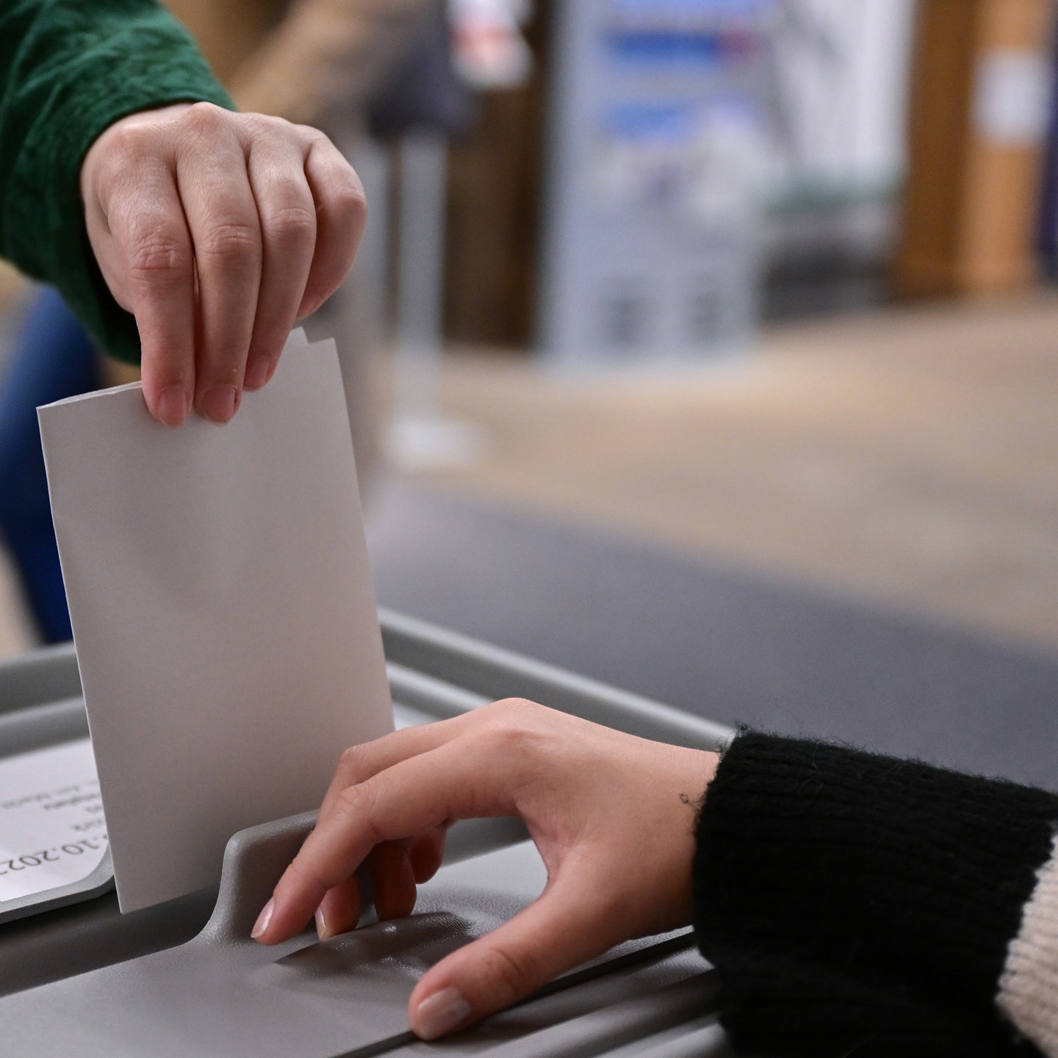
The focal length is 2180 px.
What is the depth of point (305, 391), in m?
0.785
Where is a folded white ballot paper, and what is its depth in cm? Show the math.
Location: (216, 610)
Edge pixels: (203, 886), (296, 331)
Apparent size = √((296 - 203)² + (886 - 331)²) = 563 px
Real size ≈ 20.0 cm
Distance = focal length × real size / apparent size = 2180 × 20.0 / 563 = 77.4 cm
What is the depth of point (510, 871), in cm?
82.5
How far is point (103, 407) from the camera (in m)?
0.734
